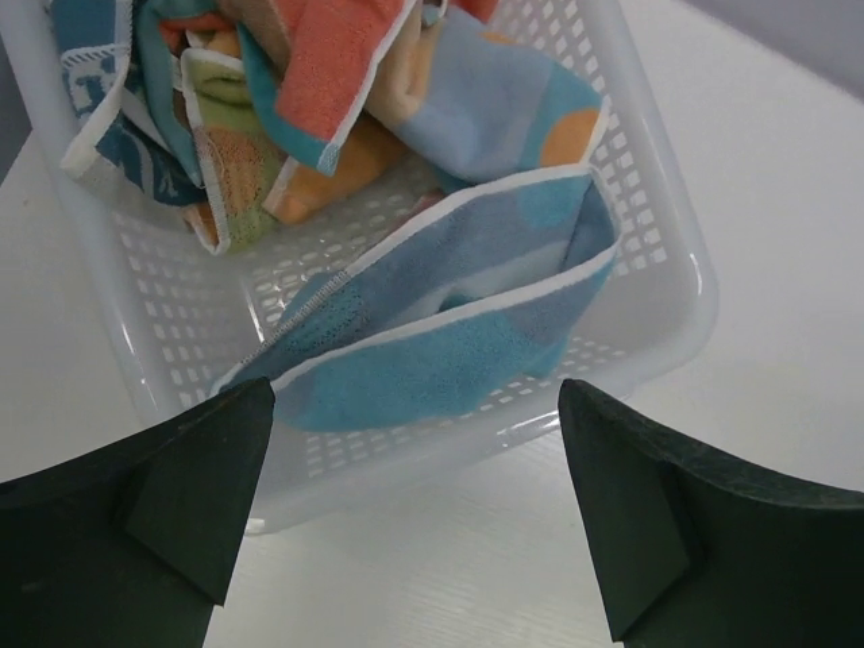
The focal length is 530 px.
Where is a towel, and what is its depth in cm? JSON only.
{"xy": [466, 303], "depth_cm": 23.1}
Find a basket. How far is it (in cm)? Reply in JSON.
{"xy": [186, 311], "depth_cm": 24.9}
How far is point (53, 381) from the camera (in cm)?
29.4
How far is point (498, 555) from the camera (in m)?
0.330
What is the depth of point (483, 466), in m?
0.333
